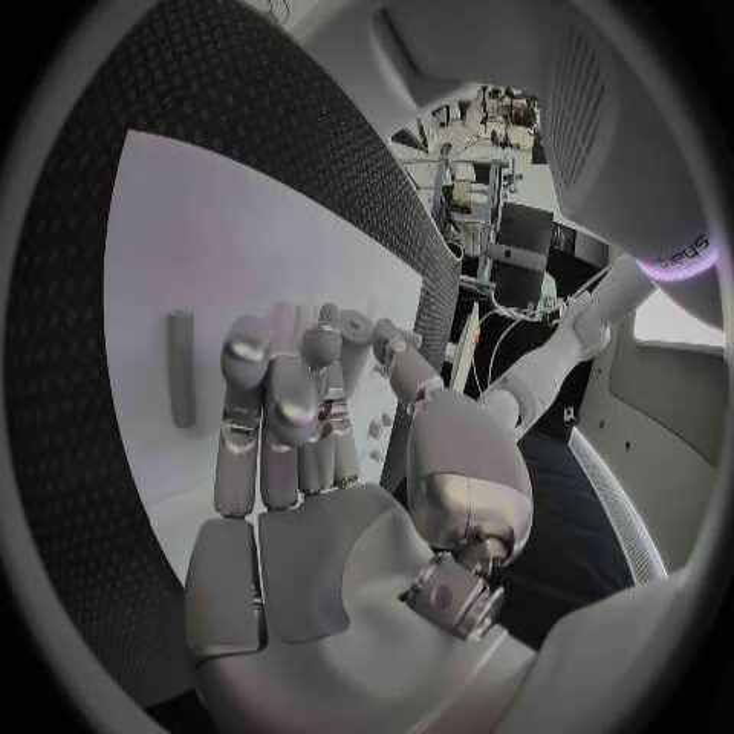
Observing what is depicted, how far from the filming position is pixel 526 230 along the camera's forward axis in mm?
855

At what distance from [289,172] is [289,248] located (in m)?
0.045

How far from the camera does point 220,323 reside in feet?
0.346

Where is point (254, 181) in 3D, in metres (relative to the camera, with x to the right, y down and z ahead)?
(-0.066, -0.091, 0.096)

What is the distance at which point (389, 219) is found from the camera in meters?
0.224

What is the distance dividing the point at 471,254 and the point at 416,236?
1860 millimetres

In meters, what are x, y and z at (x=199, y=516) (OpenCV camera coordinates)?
(-0.123, 0.092, 0.109)

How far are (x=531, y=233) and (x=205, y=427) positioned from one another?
4.747 ft

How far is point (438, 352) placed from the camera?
1.919 feet

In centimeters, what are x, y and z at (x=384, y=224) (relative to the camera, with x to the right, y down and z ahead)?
(2.7, -13.4, 21.9)

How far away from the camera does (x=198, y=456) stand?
107 millimetres

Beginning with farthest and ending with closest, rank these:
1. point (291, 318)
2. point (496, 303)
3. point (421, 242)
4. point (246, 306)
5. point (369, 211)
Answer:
point (496, 303)
point (421, 242)
point (369, 211)
point (291, 318)
point (246, 306)

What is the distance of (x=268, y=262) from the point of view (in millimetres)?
121

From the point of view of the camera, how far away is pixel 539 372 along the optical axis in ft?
1.057

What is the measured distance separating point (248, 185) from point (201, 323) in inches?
2.84

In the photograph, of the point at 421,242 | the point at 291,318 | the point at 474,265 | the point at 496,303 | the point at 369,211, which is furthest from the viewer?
the point at 474,265

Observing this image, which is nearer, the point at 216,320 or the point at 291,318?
the point at 216,320

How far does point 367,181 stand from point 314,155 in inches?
2.84

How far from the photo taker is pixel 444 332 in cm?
59.4

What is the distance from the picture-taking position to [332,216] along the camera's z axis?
0.153 meters

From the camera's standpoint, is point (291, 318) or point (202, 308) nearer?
point (202, 308)

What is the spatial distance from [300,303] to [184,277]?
8.5cm

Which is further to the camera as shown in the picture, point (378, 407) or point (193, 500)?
point (378, 407)
